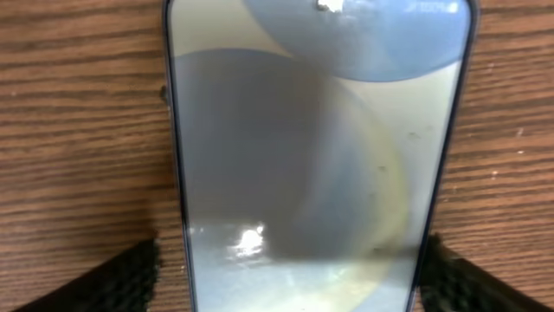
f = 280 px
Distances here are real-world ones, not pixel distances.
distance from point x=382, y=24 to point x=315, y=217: 2.2 inches
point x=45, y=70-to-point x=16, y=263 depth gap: 0.8 inches
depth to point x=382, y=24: 2.7 inches
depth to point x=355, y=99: 3.0 inches
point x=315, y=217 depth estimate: 3.4 inches
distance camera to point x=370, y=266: 3.7 inches
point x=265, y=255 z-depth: 3.6 inches
